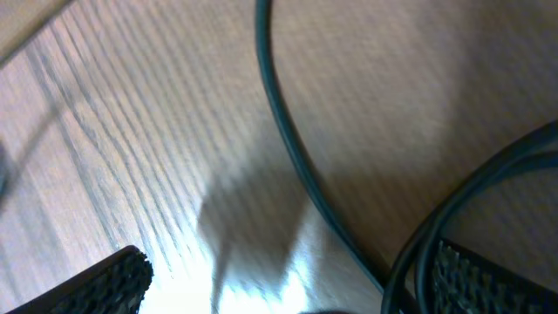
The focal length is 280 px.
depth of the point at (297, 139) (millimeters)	109
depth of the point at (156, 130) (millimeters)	128
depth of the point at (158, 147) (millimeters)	127
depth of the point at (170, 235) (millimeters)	125
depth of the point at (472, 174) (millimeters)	94
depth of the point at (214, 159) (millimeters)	120
